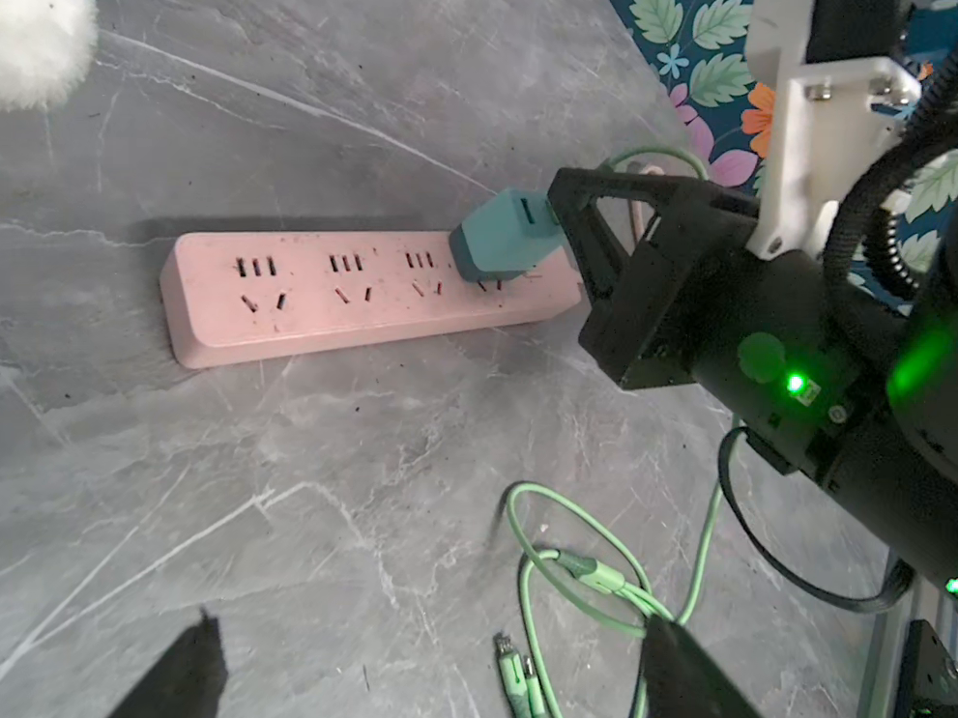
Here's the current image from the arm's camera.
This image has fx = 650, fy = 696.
If this photo were mirrored left to right, would the pink power strip end up on the left half?
A. no
B. yes
A

Which way, rightward or leftward in the camera's view, must the teal charger block @ <506, 238> be slid to knock into the pink power strip?
A. rightward
B. leftward
B

